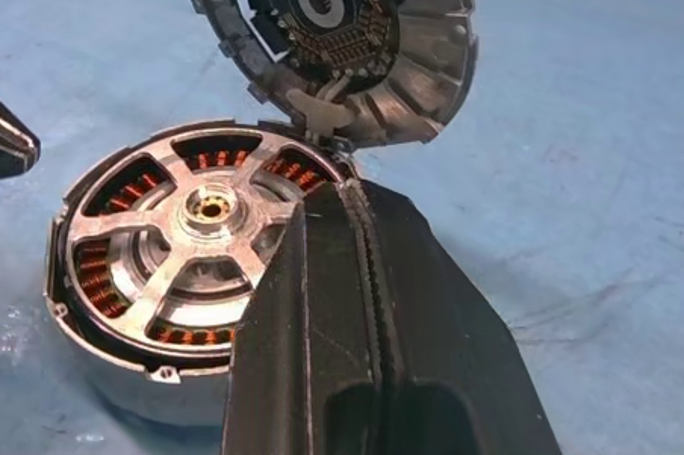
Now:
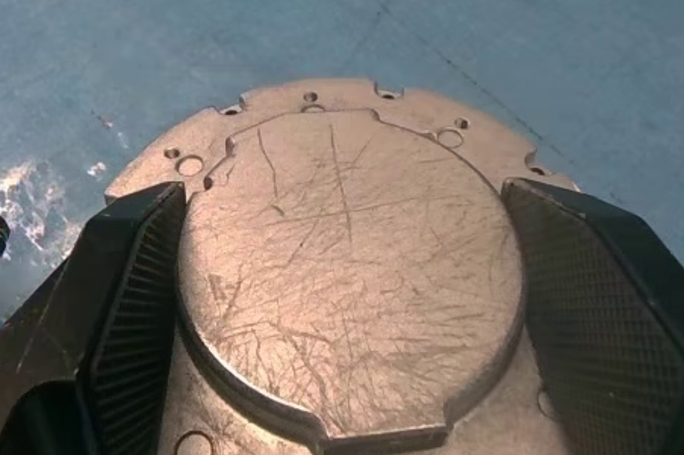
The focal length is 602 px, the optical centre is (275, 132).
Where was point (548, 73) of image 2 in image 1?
hidden
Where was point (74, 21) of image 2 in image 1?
out of view
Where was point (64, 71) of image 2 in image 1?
out of view
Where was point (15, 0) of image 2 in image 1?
out of view
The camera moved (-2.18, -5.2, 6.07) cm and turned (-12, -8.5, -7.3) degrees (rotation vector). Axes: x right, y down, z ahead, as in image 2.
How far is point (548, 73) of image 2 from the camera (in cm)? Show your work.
Same point in image 1: hidden, so can't triangulate
Depth by eye ≈ 19.9 cm
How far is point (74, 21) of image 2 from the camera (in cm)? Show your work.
Same point in image 1: out of view, so can't triangulate
Depth by eye ≈ 23.8 cm
